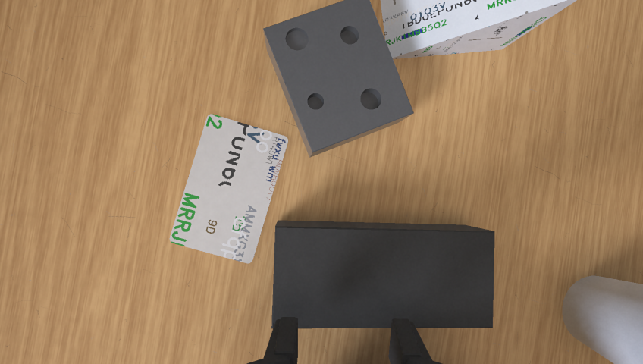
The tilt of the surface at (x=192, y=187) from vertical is 90 deg.
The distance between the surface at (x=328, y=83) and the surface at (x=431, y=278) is 0.126 metres.
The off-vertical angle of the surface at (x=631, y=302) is 5 deg.
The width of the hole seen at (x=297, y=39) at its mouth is 0.013 metres.
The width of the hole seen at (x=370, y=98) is 0.012 metres.
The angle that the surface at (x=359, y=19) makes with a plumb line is 90 deg.
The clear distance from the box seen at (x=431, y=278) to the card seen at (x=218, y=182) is 0.008 metres.
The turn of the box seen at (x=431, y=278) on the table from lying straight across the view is 2 deg.
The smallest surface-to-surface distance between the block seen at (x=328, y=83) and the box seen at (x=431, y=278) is 0.042 metres.
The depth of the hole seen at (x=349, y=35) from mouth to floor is 0.006 metres.
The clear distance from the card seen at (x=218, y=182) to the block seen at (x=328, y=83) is 0.009 metres.
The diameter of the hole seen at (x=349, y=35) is 0.011 metres.
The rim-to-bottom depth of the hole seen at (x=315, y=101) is 0.008 metres.
